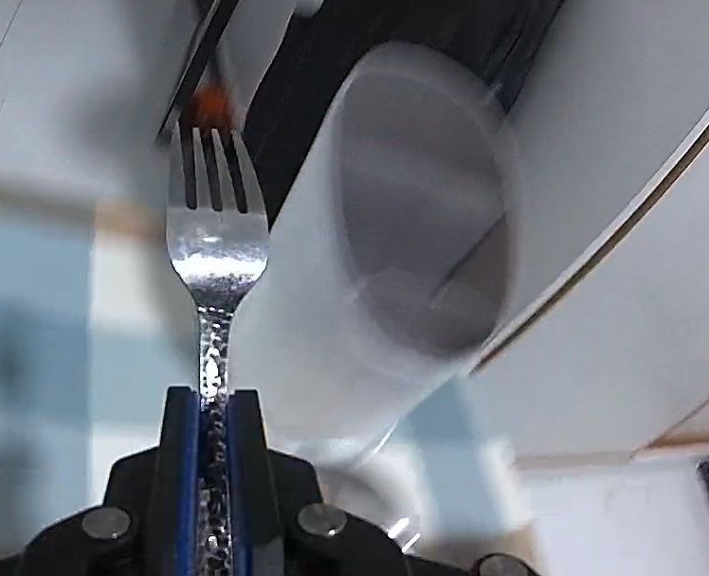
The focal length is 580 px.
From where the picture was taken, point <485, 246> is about 28.8 cm away.
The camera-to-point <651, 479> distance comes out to 143.3 cm.
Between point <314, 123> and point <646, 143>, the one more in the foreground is point <646, 143>.
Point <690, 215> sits 48.4 cm from the camera.
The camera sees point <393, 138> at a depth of 26.6 cm.
